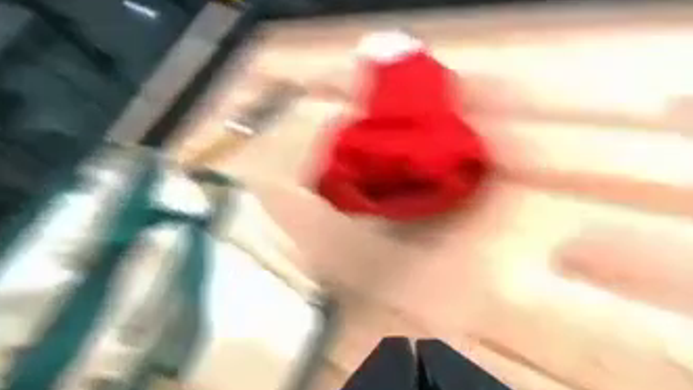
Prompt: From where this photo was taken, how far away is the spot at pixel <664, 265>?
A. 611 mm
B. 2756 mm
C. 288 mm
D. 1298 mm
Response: C.

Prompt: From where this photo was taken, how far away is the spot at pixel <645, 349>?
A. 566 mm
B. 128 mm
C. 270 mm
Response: C.

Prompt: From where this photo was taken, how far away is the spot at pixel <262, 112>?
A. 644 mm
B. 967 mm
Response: A.

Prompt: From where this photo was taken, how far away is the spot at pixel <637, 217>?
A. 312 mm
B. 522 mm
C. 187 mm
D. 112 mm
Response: A.

